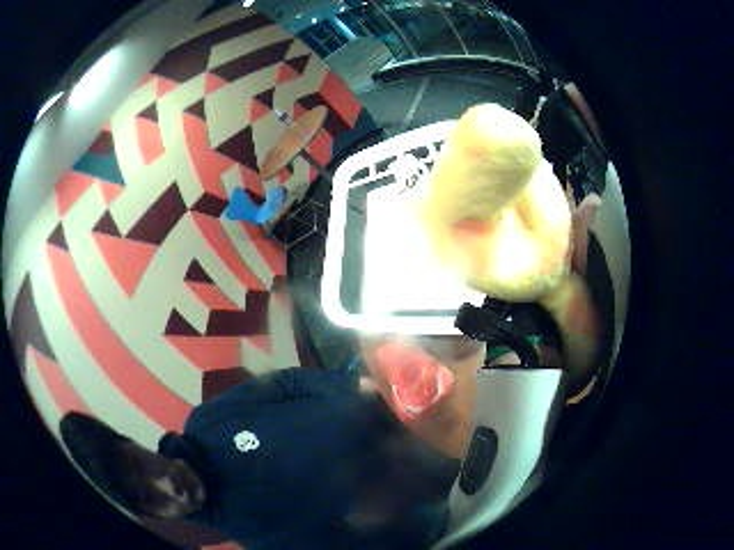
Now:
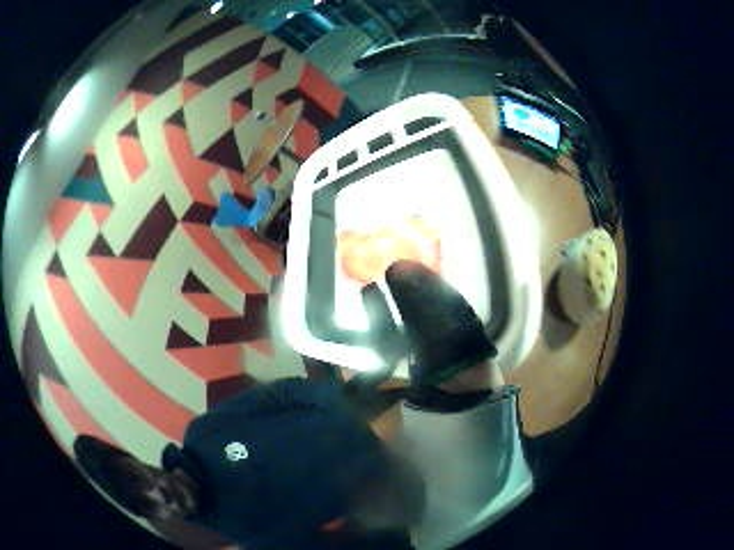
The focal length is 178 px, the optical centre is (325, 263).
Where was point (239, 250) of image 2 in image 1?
[245, 245]
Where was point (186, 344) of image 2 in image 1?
[185, 333]
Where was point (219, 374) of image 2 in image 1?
[215, 366]
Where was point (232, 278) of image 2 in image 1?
[236, 272]
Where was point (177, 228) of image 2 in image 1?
[186, 216]
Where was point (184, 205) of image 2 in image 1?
[195, 194]
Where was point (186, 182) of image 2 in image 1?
[199, 172]
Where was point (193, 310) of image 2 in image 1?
[195, 299]
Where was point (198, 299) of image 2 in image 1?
[200, 288]
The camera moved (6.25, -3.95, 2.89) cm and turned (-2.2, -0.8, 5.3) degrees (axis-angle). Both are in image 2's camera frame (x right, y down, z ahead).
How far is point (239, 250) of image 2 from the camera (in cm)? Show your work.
In image 1: (245, 245)
Lens distortion: small
With the camera's turn undone = (245, 245) rotated by (2.2, 0.8, -5.3) degrees = (246, 246)
Shift in x = 246 - 239 = 7 px, too small to triangulate
Depth: about 179.8 cm
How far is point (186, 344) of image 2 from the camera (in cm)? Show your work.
In image 1: (185, 333)
Lens distortion: too large to triangulate
Depth: about 88.4 cm
